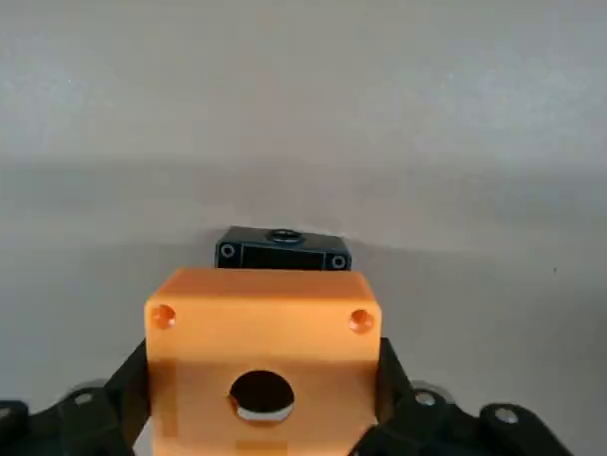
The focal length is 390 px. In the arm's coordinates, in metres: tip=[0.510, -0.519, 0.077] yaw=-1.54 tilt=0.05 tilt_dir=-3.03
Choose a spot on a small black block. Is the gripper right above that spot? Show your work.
Small black block: pixel (283, 249)
Where the gripper would land: (268, 347)
Offset right in the picture ≈ 0.005 m
Offset up in the picture ≈ 0.028 m
Picture right, in the arm's axes = (cos(yaw), sin(yaw)) = (cos(-1.54), sin(-1.54)) = (0.031, -1.000)
Picture up, in the arm's axes = (-sin(yaw), cos(yaw)) = (1.000, 0.031)
Move = offset right * picture right + offset up * picture up = 0.005 * (0.031, -1.000) + 0.028 * (1.000, 0.031) = (0.028, -0.004) m
New position = tip + move = (0.510, -0.519) + (0.028, -0.004) = (0.538, -0.523) m
Length of the move = sqrt(0.028^2 + (-0.004)^2) = 0.028 m
Lined up (within 0.02 m)? 0.028 >= 0.02, so no
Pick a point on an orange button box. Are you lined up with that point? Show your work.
Orange button box: pixel (263, 351)
Where the gripper would land: (268, 347)
Offset right in the picture ≈ 0.000 m
Offset up in the picture ≈ 0.012 m
Picture right, in the arm's axes = (cos(yaw), sin(yaw)) = (cos(-1.54), sin(-1.54)) = (0.031, -1.000)
Picture up, in the arm's axes = (-sin(yaw), cos(yaw)) = (1.000, 0.031)
Move = offset right * picture right + offset up * picture up = 0.000 * (0.031, -1.000) + 0.012 * (1.000, 0.031) = (0.012, 0.000) m
New position = tip + move = (0.510, -0.519) + (0.012, 0.000) = (0.522, -0.519) m
Length of the move = sqrt(0.012^2 + 0.000^2) = 0.012 m
Lined up (within 0.02 m)? 0.012 < 0.02, so yes
